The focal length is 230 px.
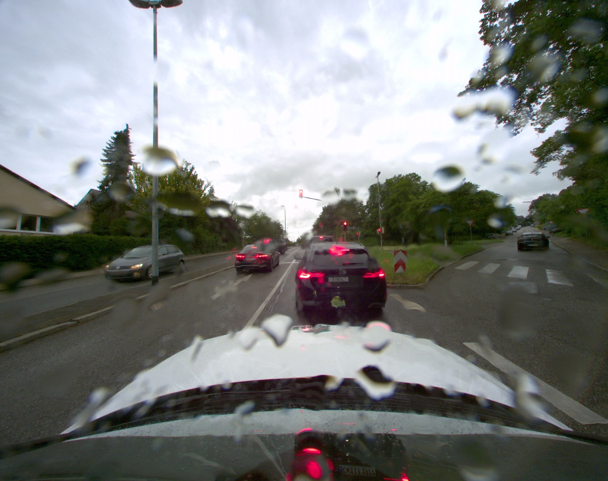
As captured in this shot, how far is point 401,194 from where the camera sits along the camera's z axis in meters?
46.5

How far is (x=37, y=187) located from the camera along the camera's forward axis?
62.3 ft

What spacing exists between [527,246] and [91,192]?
52162 mm

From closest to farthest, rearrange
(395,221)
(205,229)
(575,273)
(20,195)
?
(575,273)
(20,195)
(205,229)
(395,221)

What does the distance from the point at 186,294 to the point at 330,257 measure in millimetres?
5032

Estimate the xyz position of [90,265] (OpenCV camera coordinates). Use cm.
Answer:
(-1428, 167, 1493)

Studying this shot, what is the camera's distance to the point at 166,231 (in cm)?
2314

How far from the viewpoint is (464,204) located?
17395 millimetres

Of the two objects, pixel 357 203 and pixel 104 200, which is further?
pixel 357 203

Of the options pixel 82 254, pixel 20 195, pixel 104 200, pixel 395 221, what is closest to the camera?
pixel 82 254

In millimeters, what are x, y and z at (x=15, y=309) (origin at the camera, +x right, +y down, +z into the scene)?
(-7651, 1806, 5951)

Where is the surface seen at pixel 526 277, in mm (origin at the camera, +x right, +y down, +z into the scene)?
(7601, 1325, 7923)

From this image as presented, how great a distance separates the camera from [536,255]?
48.2ft

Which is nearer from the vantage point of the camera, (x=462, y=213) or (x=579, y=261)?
(x=579, y=261)

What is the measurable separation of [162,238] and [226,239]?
18.6 meters

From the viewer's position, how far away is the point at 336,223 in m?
69.4

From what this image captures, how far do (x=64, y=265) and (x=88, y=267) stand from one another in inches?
58.0

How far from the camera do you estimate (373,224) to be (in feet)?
158

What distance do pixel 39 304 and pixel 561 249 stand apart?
1177 inches

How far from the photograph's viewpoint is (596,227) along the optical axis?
1589cm

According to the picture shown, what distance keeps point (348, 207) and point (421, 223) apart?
141 feet

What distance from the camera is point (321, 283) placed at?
4265 mm

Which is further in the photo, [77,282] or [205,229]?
[205,229]
